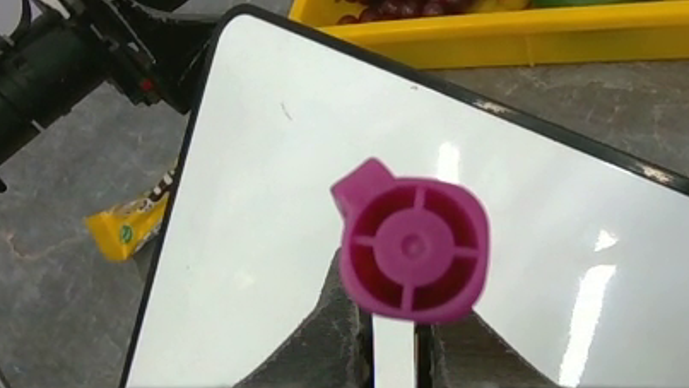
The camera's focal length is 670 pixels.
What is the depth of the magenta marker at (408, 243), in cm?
7.8
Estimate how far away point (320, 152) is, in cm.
31.2
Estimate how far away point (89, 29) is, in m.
0.413
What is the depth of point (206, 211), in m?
0.365
